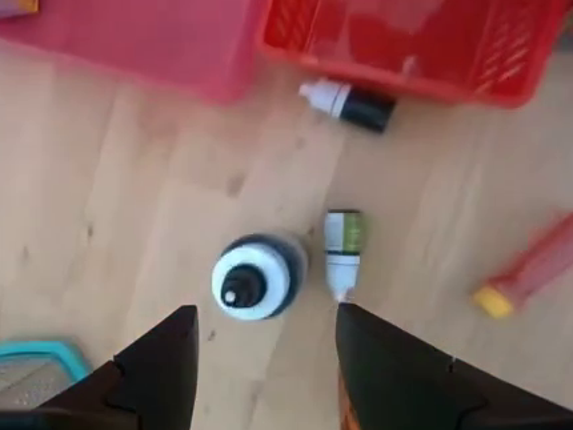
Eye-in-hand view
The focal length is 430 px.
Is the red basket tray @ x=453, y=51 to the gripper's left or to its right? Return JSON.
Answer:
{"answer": "right"}
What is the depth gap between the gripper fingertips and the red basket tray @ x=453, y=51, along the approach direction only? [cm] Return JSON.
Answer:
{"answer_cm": 14.3}
